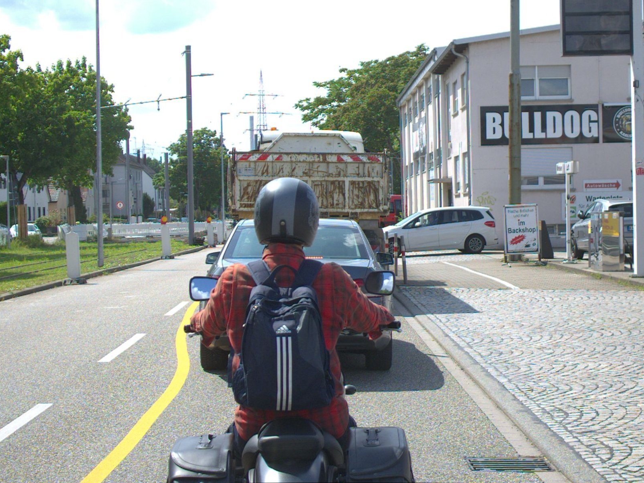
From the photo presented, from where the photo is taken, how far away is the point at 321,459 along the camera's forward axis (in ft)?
15.2

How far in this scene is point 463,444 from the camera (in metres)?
9.27

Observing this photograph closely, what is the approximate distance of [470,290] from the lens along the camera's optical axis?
25.3 meters

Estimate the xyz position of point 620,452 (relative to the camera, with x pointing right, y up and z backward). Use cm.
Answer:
(187, -131, -864)

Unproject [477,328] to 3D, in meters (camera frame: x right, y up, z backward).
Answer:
(2.00, -1.11, -17.70)

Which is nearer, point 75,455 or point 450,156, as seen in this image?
point 75,455

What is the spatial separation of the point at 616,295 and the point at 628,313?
11.6 feet

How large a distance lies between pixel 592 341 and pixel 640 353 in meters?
1.24

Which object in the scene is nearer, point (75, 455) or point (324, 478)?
point (324, 478)

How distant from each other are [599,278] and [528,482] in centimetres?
1964

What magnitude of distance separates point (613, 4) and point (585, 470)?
1846 cm

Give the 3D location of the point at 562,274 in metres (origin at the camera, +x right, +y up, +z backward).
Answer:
(5.09, -0.69, -29.09)

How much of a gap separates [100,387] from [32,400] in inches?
34.5

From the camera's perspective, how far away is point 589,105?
49.4 meters

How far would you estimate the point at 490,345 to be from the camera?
1538 cm

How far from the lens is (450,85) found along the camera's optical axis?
5944 cm

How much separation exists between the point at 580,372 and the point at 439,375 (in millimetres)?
1367

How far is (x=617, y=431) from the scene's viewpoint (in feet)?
31.5

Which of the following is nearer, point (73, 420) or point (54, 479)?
point (54, 479)

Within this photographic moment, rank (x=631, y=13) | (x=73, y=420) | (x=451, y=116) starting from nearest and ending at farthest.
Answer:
1. (x=73, y=420)
2. (x=631, y=13)
3. (x=451, y=116)

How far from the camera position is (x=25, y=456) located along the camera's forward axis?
347 inches

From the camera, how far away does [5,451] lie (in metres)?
8.95

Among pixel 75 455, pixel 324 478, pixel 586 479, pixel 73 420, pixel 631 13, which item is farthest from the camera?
pixel 631 13
